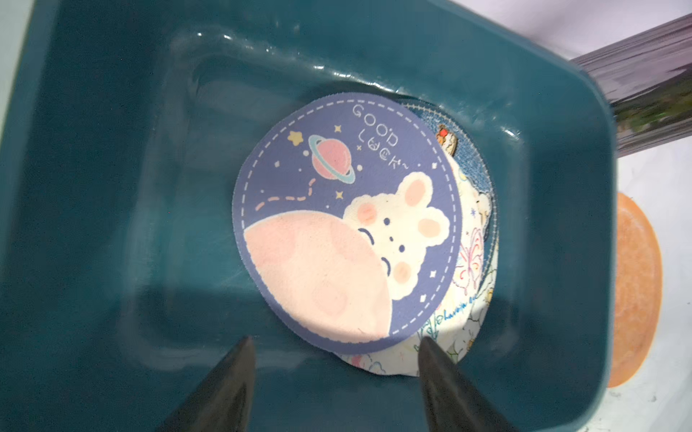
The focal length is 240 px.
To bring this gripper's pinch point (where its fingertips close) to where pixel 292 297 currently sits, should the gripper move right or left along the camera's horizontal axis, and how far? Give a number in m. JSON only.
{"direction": "left", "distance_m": 0.035}

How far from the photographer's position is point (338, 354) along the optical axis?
178mm

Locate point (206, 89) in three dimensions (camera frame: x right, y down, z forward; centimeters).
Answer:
(-9.2, -7.9, 16.5)

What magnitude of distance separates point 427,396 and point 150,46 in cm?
21.8

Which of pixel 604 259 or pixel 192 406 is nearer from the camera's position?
pixel 192 406

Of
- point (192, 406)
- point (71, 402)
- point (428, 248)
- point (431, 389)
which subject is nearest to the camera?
point (192, 406)

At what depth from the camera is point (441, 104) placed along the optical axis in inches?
8.50

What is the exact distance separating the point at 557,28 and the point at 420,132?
24.2cm

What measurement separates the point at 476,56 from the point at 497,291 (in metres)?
0.19

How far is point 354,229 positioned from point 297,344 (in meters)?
0.09

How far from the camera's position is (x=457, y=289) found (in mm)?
202

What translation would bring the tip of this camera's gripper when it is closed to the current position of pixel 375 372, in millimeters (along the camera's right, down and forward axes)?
(25, 61, 85)

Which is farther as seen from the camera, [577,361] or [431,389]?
[577,361]

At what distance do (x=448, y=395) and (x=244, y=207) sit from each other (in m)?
0.14

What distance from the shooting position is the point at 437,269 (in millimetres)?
192

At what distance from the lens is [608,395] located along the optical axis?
11.18 inches

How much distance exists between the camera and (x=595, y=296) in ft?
0.59

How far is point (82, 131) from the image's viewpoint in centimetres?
11.3

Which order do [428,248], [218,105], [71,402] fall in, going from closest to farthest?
1. [71,402]
2. [218,105]
3. [428,248]

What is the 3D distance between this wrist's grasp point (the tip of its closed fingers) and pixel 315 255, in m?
0.08

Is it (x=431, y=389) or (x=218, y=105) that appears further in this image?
(x=218, y=105)

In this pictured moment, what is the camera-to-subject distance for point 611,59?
196 mm

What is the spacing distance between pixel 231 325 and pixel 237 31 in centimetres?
18.4

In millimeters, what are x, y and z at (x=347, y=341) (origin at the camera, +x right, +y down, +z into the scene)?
(4, 87, 175)

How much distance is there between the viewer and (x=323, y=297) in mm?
172

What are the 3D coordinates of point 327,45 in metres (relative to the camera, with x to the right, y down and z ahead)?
(-0.010, -0.108, 0.167)

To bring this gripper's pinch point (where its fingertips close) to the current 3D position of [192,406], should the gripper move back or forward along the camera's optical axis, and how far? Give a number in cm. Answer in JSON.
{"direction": "back", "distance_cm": 3.4}
